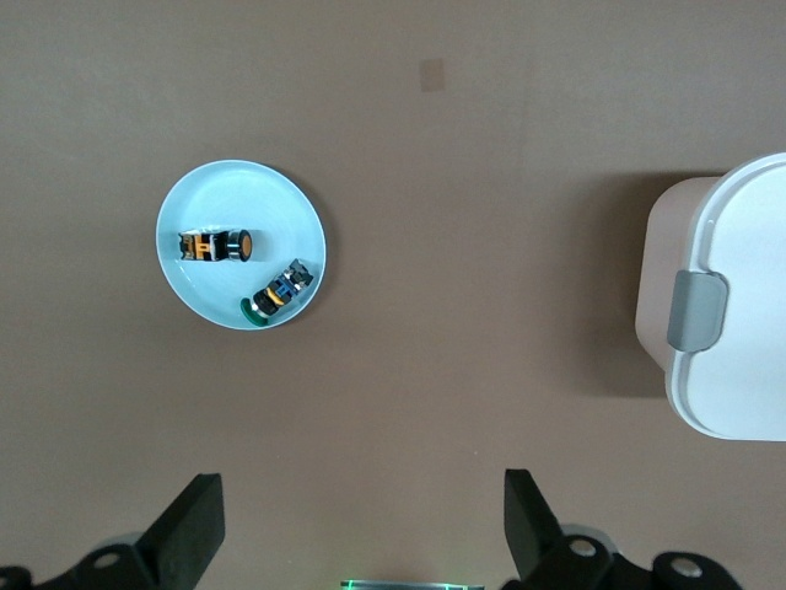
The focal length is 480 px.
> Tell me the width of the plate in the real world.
0.187 m
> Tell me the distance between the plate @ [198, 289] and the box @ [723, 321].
0.514 m
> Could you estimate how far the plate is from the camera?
0.543 m
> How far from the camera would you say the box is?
0.367 m
